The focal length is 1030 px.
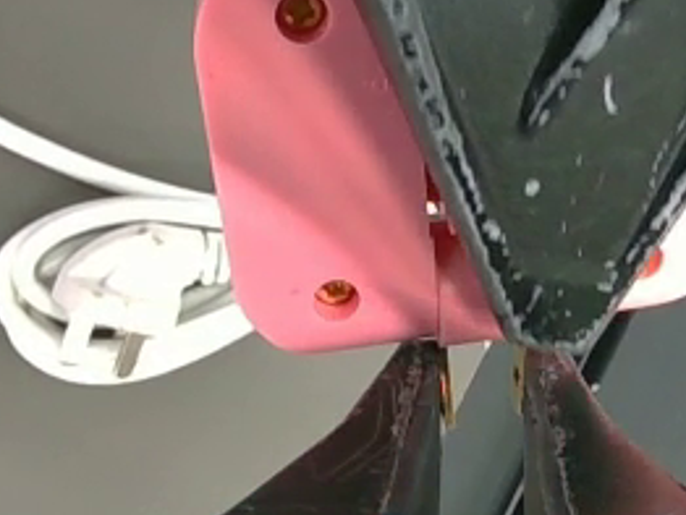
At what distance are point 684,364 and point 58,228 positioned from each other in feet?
0.69

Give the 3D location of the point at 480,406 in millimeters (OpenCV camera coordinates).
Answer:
(47, 51, 348)

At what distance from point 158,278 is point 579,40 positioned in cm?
21.5

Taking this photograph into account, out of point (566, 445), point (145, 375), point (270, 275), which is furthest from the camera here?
point (145, 375)

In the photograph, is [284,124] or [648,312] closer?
[284,124]

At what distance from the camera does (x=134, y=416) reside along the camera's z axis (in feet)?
1.07

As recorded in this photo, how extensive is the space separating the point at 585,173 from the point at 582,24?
1.7 centimetres

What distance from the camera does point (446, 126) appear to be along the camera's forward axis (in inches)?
3.78

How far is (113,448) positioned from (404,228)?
224 mm

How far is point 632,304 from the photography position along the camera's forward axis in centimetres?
13.3

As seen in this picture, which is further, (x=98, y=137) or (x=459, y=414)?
(x=459, y=414)

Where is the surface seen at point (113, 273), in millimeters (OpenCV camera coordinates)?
(-62, 4, 291)

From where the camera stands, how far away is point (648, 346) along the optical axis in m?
0.35

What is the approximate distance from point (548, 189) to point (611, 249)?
0.01 m

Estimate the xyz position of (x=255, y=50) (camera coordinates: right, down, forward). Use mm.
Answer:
(-9, -23, 113)

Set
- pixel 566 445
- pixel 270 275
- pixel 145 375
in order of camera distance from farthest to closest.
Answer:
pixel 145 375, pixel 270 275, pixel 566 445

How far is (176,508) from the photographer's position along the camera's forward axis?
1.075 ft

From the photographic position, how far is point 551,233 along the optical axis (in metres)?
0.11

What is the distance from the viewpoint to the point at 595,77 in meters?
0.10

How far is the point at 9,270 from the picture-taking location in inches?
11.86

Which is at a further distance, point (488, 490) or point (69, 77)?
point (488, 490)

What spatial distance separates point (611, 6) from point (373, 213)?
41 mm

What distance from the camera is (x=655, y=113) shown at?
100 mm
